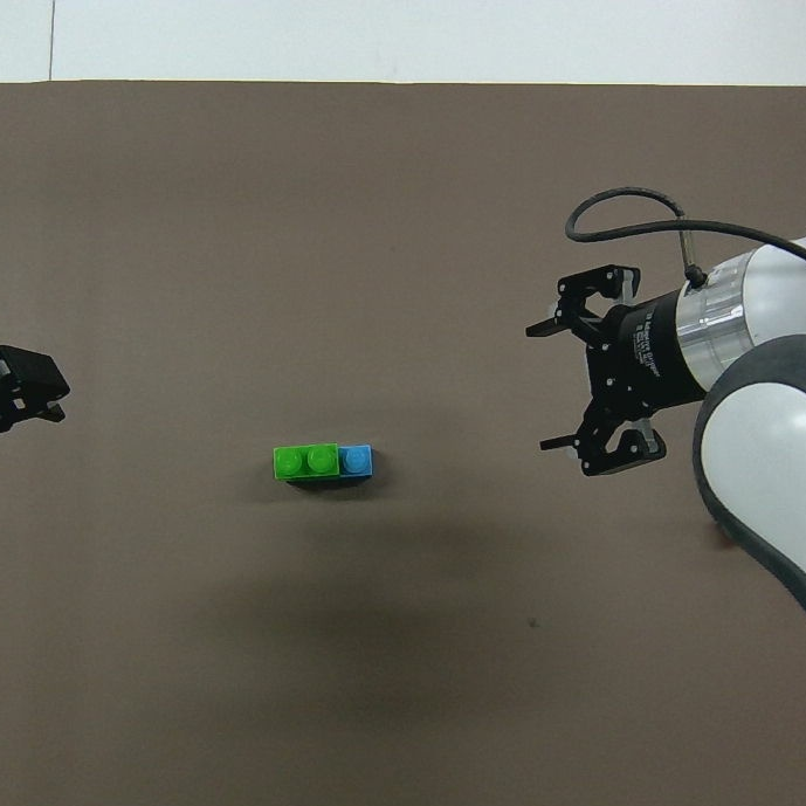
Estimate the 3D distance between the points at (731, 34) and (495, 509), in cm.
60.3
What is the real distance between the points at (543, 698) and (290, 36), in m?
0.78
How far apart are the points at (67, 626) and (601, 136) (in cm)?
78.3
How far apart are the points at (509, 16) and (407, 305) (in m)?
0.36
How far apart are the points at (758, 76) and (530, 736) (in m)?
0.76
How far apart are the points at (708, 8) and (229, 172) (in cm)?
57.5
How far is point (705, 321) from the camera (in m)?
0.47
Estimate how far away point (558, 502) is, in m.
0.85
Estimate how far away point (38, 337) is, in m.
0.86
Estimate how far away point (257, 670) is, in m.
0.83
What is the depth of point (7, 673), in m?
0.82
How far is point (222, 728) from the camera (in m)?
0.82
